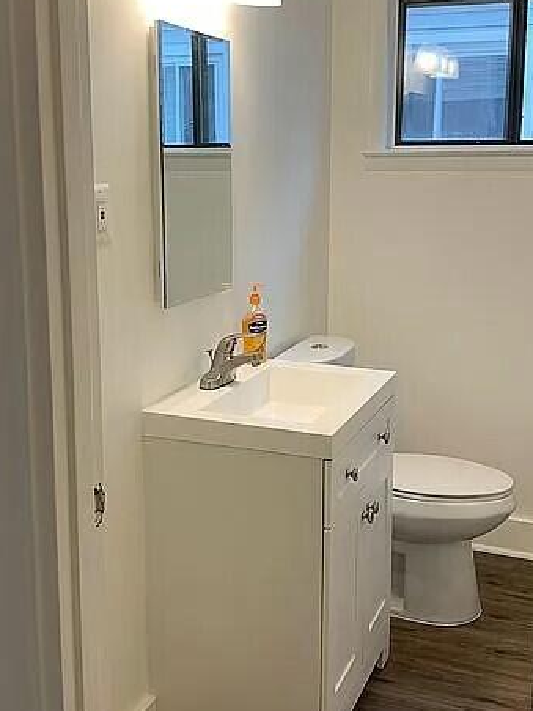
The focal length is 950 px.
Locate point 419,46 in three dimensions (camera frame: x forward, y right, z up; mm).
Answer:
(3427, 556, 1126)

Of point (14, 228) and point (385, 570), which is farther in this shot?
point (385, 570)

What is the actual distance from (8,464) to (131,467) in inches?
30.5

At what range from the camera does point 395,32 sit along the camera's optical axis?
3403mm

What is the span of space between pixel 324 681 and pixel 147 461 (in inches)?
26.0

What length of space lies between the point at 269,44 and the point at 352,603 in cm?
161

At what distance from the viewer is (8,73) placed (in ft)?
4.38

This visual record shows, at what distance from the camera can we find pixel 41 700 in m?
1.54

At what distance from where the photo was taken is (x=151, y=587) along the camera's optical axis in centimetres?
235

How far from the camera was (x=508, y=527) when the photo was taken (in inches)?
139

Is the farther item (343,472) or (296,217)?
(296,217)

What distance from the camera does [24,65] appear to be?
4.35 ft

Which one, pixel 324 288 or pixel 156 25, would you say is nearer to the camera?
pixel 156 25

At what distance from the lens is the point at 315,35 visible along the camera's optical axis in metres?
3.20

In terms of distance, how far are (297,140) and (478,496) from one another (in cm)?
128

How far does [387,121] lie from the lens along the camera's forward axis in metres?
3.45

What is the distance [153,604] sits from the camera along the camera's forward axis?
2356 millimetres

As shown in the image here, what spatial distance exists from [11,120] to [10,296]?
26 centimetres

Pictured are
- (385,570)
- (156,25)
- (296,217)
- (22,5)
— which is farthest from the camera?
(296,217)

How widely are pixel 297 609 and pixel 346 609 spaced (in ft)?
0.57

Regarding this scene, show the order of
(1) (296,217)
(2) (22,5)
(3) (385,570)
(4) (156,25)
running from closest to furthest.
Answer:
1. (2) (22,5)
2. (4) (156,25)
3. (3) (385,570)
4. (1) (296,217)

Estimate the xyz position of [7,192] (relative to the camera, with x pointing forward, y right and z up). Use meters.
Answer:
(1.37, -0.38, 0.24)

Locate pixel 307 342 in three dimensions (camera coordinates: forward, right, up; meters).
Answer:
(3.25, 0.14, 0.05)
